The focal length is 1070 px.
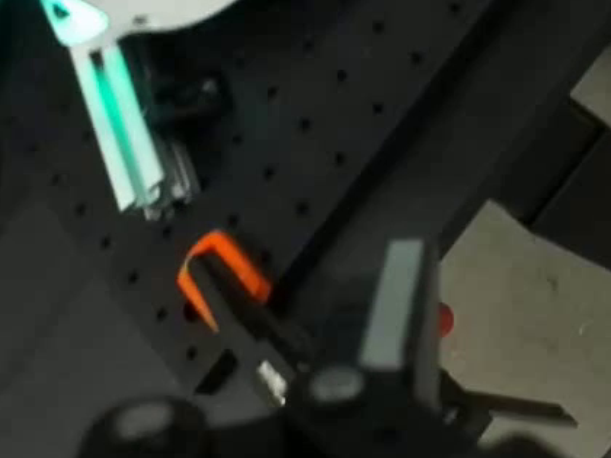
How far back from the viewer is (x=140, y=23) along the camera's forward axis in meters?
0.496

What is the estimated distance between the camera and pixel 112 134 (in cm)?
50.3

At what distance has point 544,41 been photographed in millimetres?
422

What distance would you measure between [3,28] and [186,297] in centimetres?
20.9

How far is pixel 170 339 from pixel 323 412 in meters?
0.372

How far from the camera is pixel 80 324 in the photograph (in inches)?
20.92

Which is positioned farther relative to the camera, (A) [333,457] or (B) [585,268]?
(B) [585,268]

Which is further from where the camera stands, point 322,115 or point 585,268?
point 585,268

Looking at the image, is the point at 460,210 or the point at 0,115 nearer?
the point at 460,210

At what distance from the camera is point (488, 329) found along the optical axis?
1439mm

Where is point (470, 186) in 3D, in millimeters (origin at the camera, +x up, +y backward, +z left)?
(17, -432, -67)

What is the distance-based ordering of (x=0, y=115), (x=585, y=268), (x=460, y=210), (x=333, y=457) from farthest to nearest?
(x=585, y=268) → (x=0, y=115) → (x=460, y=210) → (x=333, y=457)

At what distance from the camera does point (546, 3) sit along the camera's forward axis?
424mm

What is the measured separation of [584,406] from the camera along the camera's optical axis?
4.367 ft

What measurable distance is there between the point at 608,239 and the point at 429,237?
34.3cm

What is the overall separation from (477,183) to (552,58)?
0.059 m

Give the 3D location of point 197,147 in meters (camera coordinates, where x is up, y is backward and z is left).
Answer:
(0.038, -0.506, 0.048)

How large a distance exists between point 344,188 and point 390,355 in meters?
0.327

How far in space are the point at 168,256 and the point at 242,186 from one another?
4.6 cm

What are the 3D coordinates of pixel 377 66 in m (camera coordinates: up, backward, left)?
(0.070, -0.455, -0.031)

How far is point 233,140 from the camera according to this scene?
1.626 feet

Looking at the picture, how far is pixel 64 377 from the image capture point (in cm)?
53.0

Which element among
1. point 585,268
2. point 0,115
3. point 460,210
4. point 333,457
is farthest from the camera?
point 585,268
